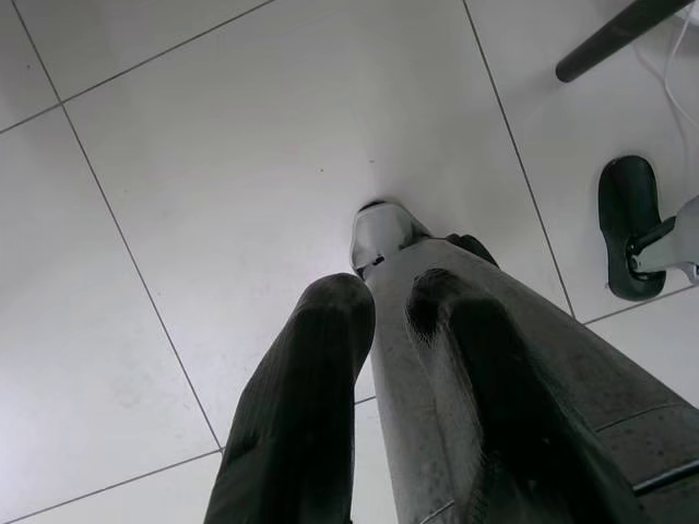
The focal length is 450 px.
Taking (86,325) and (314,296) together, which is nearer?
(314,296)

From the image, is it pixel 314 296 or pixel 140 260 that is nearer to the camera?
pixel 314 296

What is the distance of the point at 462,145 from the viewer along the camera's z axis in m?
0.61

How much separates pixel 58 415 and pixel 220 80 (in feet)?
1.92

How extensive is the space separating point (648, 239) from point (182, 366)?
0.68 meters

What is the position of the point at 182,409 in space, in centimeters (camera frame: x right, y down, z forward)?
(-26.8, 23.2, 69.3)

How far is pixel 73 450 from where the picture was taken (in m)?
0.72

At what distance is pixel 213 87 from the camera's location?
0.62m

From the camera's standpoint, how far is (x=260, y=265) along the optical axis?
64.9 cm

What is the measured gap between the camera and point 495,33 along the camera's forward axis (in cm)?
59.3

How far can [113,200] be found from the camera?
65.4 cm

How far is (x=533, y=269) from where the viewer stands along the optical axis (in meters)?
0.63

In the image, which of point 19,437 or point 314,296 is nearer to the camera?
point 314,296

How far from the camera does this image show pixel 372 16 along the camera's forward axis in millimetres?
593

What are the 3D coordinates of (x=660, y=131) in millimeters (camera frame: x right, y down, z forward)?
(422, -180, 605)

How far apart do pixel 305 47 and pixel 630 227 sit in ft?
1.67

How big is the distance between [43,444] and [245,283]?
44.3 centimetres

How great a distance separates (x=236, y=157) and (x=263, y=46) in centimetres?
15.6

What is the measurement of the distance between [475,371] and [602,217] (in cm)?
65.0

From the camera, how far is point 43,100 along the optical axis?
638mm

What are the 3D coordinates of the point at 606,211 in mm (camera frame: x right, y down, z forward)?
(352, -71, 612)
